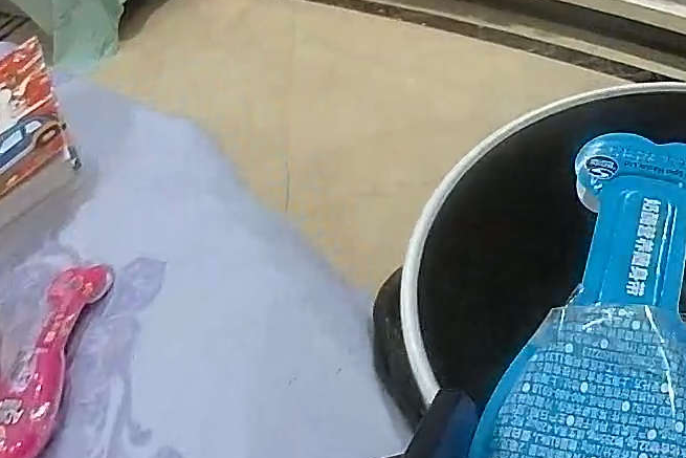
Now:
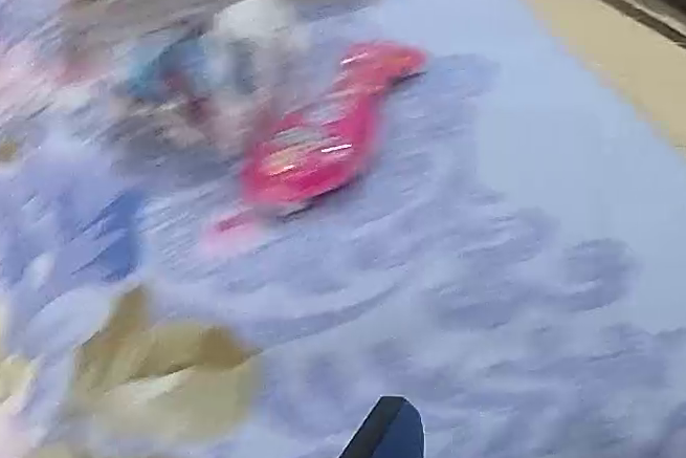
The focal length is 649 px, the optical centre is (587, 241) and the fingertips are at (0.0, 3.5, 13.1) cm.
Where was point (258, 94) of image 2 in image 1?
out of view
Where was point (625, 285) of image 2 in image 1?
out of view
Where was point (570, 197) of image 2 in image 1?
[205, 420]
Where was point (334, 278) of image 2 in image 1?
out of view
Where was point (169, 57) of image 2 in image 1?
out of view
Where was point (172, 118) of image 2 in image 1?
out of view
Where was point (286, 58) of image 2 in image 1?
out of view
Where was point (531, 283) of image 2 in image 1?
out of view
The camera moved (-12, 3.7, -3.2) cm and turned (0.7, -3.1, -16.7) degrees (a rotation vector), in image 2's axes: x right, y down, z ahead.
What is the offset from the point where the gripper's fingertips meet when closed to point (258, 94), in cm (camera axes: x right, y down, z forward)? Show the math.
Same point in image 1: out of view, so can't triangulate
Estimated depth: about 20.2 cm
Right of the camera: about -11.5 cm
Down from the camera: about -5.1 cm
From the fingertips = (right, down, depth) - fingertips = (-11.5, -5.1, 20.2) - (0.0, 3.5, 13.1) = (-11.5, -8.6, 7.1) cm
Between the fingers? no
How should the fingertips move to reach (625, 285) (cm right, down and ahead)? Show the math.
Same point in image 1: out of view, so can't triangulate
Estimated depth: about 19.6 cm
Right of the camera = (x - centre x) * depth / focal length = (625 - 587) * 19.6 / 649 = 1.1 cm
Down from the camera = (y - centre y) * depth / focal length = (285 - 241) * 19.6 / 649 = 1.3 cm
From the fingertips = (right, down, depth) - fingertips = (1.1, 1.3, 19.6) - (0.0, 3.5, 13.1) = (1.1, -2.2, 6.5) cm
Between the fingers? no
